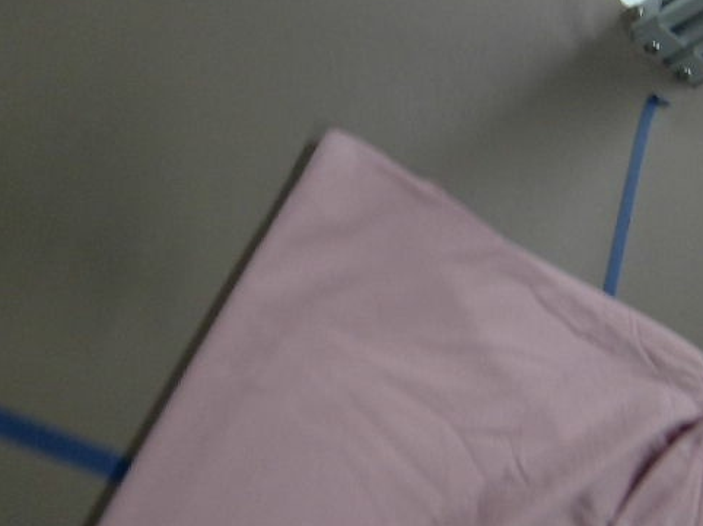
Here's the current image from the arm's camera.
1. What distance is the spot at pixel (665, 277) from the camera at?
16.6 inches
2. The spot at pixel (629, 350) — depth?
15.4 inches
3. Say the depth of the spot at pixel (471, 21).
15.6 inches
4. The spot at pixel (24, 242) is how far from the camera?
10.1 inches
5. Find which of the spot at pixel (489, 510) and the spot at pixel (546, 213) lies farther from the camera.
the spot at pixel (546, 213)
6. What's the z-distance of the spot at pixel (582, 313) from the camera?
15.0 inches
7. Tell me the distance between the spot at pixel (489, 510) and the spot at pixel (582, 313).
4.9 inches
